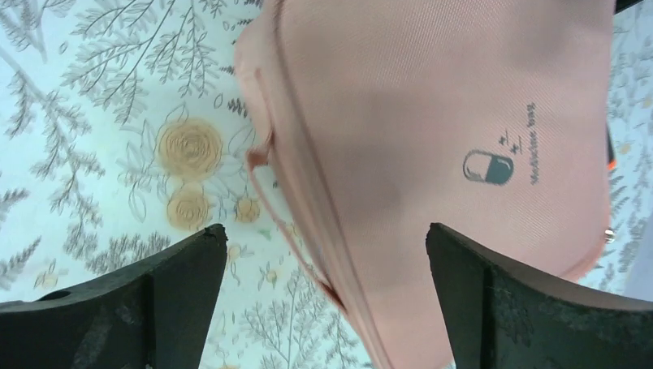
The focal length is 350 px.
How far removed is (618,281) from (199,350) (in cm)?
58.6

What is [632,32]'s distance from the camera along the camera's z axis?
0.367 meters

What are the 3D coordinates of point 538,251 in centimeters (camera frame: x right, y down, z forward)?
(14.8, 4.7, 24.3)

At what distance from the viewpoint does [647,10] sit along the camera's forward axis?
1.205 ft

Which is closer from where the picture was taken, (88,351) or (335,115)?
(88,351)

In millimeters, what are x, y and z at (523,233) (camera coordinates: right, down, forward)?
(133, 33, 234)

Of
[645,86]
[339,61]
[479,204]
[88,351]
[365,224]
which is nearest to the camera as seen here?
[88,351]

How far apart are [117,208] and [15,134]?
2.53 inches

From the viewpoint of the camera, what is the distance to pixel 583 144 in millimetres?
236

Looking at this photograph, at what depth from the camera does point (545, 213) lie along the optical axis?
0.780 feet

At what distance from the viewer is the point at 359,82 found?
0.173 metres

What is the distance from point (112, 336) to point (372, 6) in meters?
0.165

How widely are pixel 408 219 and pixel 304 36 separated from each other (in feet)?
0.363

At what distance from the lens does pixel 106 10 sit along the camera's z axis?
0.193 meters

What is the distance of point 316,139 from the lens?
0.563 feet

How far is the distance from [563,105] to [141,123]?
0.867 feet

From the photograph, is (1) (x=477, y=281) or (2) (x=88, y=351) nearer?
(2) (x=88, y=351)

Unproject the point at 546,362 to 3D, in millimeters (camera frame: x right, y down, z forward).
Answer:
(43, 35, 67)

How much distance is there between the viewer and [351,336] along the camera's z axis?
31.9 cm

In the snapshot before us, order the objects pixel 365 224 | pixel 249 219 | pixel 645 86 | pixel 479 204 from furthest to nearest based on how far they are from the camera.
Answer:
pixel 645 86
pixel 249 219
pixel 479 204
pixel 365 224

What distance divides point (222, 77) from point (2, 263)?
0.169 metres

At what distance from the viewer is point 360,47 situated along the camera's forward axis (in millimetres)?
170

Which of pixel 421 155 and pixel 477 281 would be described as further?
pixel 421 155
